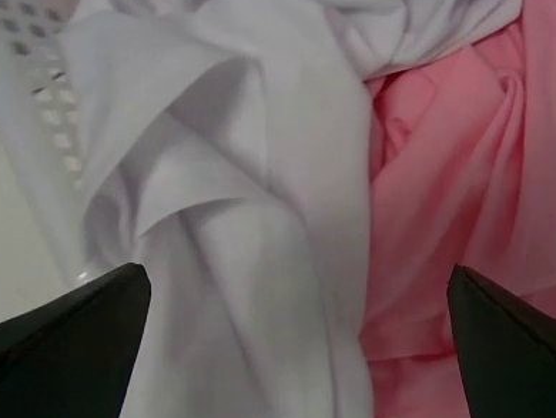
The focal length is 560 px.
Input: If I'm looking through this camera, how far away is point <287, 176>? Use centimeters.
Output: 21.0 cm
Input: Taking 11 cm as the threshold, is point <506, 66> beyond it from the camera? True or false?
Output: True
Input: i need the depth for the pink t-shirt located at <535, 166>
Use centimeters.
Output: 20.0 cm
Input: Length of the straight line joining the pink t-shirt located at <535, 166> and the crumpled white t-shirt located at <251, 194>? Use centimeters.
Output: 10.6 cm
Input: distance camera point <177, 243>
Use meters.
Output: 0.227 m
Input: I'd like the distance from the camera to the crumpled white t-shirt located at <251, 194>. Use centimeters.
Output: 20.8 cm
